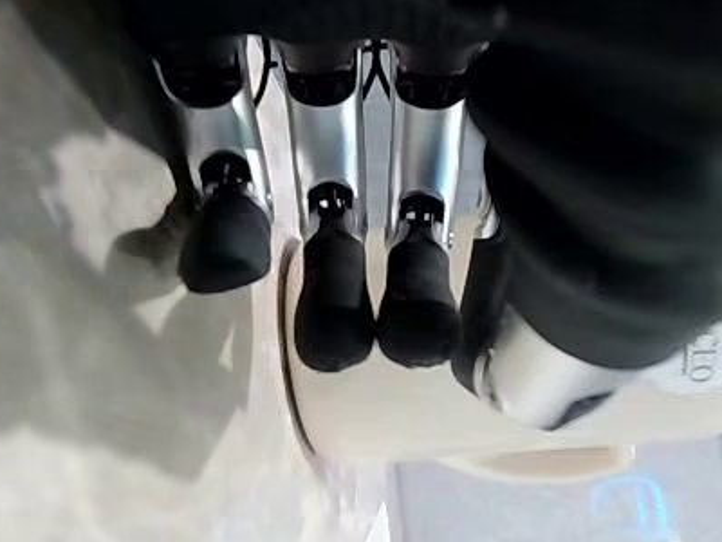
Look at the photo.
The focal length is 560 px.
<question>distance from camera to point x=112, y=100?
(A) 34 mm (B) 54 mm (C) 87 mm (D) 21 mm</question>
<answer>(C) 87 mm</answer>
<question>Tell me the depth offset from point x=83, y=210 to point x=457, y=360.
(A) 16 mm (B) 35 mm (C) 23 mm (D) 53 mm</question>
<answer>(D) 53 mm</answer>
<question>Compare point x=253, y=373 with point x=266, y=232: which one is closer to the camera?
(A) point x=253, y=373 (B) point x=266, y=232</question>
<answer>(B) point x=266, y=232</answer>
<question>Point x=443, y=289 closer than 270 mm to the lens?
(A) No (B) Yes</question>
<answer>(B) Yes</answer>
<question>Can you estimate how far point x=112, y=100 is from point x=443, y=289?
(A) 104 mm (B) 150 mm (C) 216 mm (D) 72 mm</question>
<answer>(D) 72 mm</answer>
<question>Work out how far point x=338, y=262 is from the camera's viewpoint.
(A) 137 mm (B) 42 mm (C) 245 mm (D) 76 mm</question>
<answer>(A) 137 mm</answer>
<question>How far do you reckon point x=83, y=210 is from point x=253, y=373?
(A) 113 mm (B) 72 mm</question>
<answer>(B) 72 mm</answer>
